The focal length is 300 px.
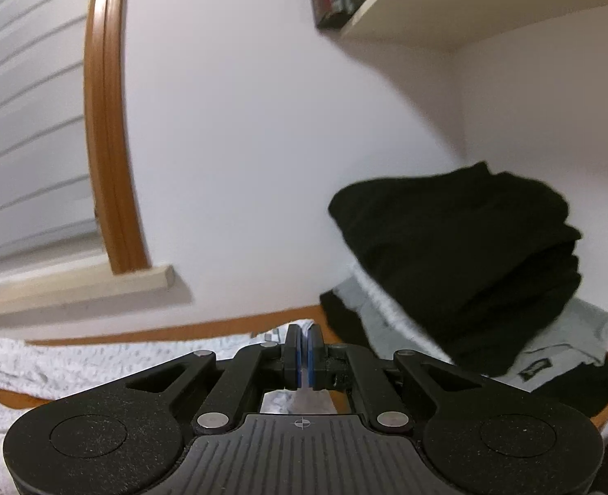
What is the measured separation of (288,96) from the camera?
0.436 m

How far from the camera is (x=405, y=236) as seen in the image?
30.6 cm

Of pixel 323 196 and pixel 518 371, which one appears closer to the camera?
pixel 518 371

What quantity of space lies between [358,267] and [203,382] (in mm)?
411

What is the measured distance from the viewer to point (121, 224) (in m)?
0.424

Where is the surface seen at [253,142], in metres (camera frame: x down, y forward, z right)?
(-0.160, 0.444, -0.076)

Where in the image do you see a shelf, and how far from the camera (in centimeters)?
(400,21), 34.8 centimeters

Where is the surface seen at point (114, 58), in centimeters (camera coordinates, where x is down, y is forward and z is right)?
(-30.8, 35.7, -30.4)

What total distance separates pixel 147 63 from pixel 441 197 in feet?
1.572

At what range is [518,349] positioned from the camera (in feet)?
0.723

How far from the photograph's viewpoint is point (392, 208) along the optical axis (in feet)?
1.208

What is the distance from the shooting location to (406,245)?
299mm

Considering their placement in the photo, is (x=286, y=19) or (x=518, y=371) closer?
(x=518, y=371)

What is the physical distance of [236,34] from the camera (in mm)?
394

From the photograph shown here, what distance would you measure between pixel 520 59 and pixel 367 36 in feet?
0.820

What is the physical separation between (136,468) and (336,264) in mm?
481

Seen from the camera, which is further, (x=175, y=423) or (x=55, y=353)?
(x=55, y=353)

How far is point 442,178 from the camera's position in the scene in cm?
41.3
